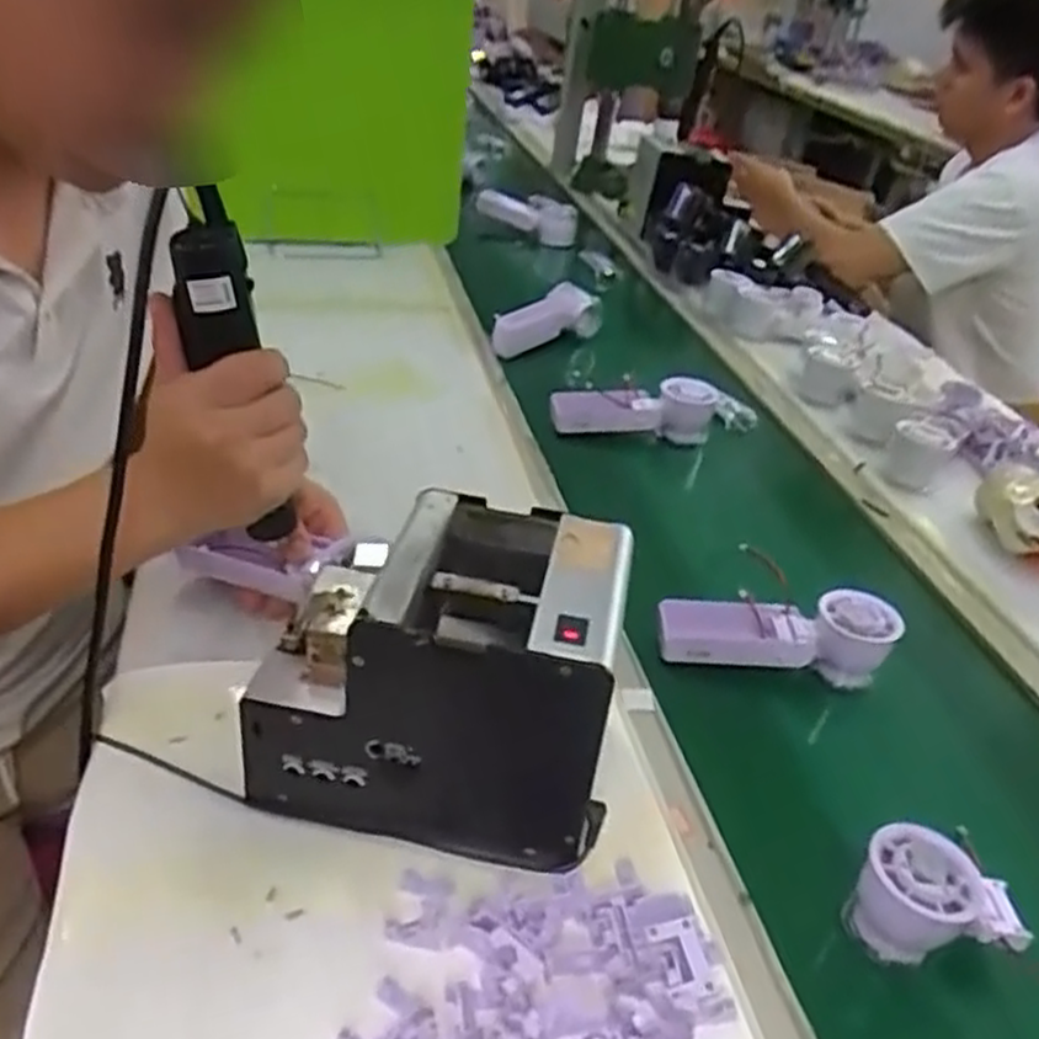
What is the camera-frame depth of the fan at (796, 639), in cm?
69.8
